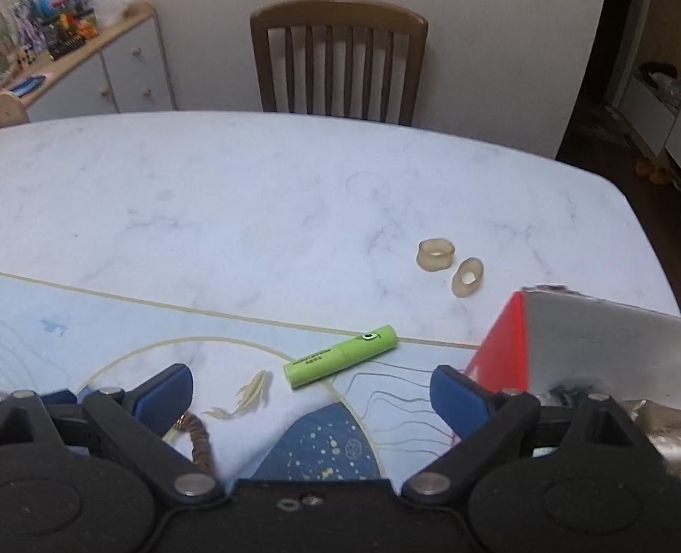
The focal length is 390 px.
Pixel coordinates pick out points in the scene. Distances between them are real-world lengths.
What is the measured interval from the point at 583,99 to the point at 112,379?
305.8 cm

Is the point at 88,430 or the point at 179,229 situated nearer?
the point at 88,430

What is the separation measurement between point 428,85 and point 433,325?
1.000m

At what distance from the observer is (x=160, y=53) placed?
1002 mm

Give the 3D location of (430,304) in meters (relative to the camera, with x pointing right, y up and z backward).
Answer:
(0.073, -0.022, -0.316)

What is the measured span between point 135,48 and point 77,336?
96.0cm

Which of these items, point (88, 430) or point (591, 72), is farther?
point (591, 72)

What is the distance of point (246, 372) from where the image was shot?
273 millimetres

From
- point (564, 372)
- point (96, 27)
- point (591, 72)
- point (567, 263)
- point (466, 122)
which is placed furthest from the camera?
point (591, 72)

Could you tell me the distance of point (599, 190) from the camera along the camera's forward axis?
0.431m

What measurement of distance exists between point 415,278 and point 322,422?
0.144 metres

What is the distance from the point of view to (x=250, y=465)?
23.2cm

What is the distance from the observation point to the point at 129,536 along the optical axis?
39 mm

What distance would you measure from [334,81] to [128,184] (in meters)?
0.824

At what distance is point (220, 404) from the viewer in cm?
25.7

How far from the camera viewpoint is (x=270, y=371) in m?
0.275

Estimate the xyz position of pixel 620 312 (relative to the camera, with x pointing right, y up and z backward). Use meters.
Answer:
(0.159, -0.020, -0.185)

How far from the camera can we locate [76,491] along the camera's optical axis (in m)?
0.045

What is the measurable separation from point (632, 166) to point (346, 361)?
2549mm

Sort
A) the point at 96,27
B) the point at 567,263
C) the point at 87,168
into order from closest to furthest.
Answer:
the point at 567,263 → the point at 87,168 → the point at 96,27

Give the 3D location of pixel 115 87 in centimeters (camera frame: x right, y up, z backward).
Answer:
(-56.8, 48.8, -82.1)

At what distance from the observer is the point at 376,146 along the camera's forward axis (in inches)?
17.70

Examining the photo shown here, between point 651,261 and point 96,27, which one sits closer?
point 651,261
